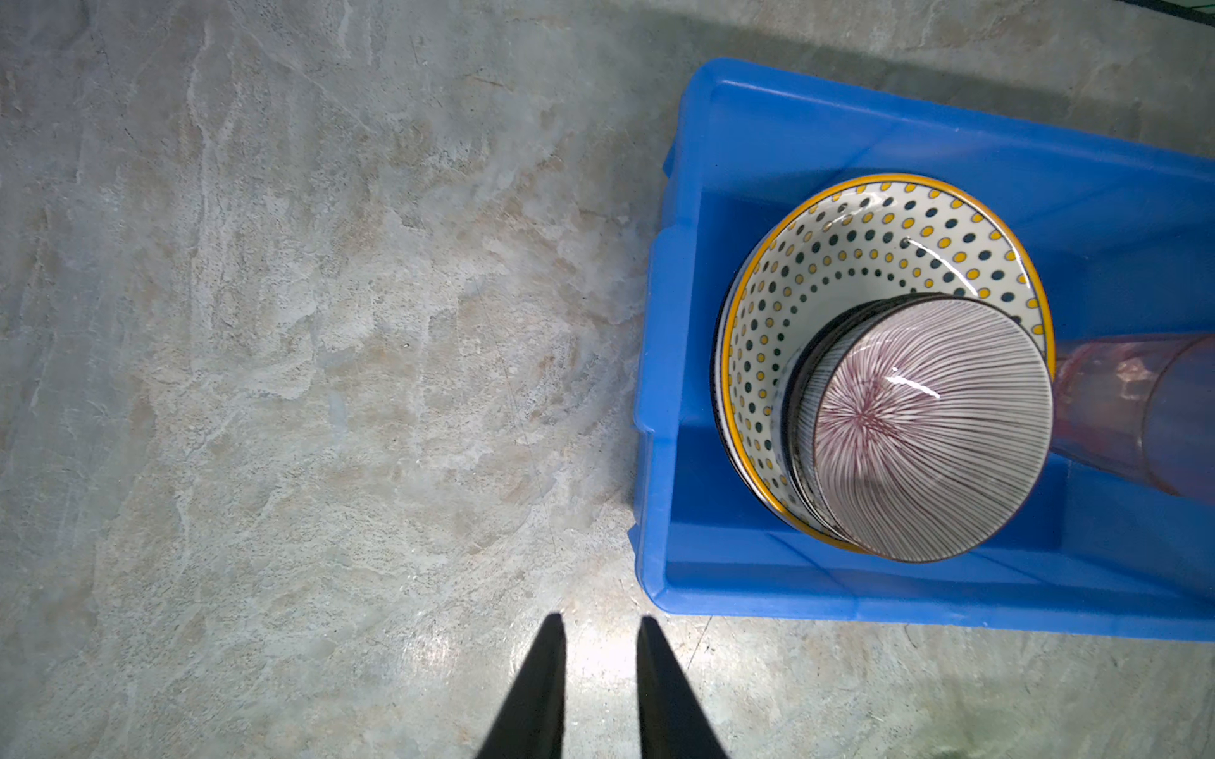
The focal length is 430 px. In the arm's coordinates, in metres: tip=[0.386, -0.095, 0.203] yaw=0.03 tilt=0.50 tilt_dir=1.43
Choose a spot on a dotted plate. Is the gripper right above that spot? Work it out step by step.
Dotted plate: at (888, 235)
Going straight down, the gripper lands at: (567, 480)
Offset right in the image ≈ 0.197 m
Offset up in the image ≈ 0.146 m
Image right, in the arm's axes = (cos(yaw), sin(yaw)) = (cos(0.03), sin(0.03)) = (1.000, 0.030)
Image up, in the arm's axes = (-sin(yaw), cos(yaw)) = (-0.030, 1.000)
Move = offset right * image right + offset up * image up = 0.197 * (1.000, 0.030) + 0.146 * (-0.030, 1.000) = (0.193, 0.152) m
Goal = tip + move = (0.386, -0.095) + (0.193, 0.152) = (0.579, 0.057) m
Length of the move = sqrt(0.193^2 + 0.152^2) = 0.246 m
Lined up (within 0.02 m)? 0.246 >= 0.02, so no
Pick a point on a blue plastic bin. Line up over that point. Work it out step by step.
Blue plastic bin: at (1098, 562)
Going straight down, the gripper lands at: (567, 480)
Offset right in the image ≈ 0.375 m
Offset up in the image ≈ -0.056 m
Image right, in the arm's axes = (cos(yaw), sin(yaw)) = (cos(0.03), sin(0.03)) = (1.000, 0.030)
Image up, in the arm's axes = (-sin(yaw), cos(yaw)) = (-0.030, 1.000)
Move = offset right * image right + offset up * image up = 0.375 * (1.000, 0.030) + (-0.056) * (-0.030, 1.000) = (0.377, -0.045) m
Goal = tip + move = (0.386, -0.095) + (0.377, -0.045) = (0.763, -0.140) m
Length of the move = sqrt(0.377^2 + (-0.045)^2) = 0.380 m
Lined up before the move (within 0.02 m)? 0.380 >= 0.02, so no
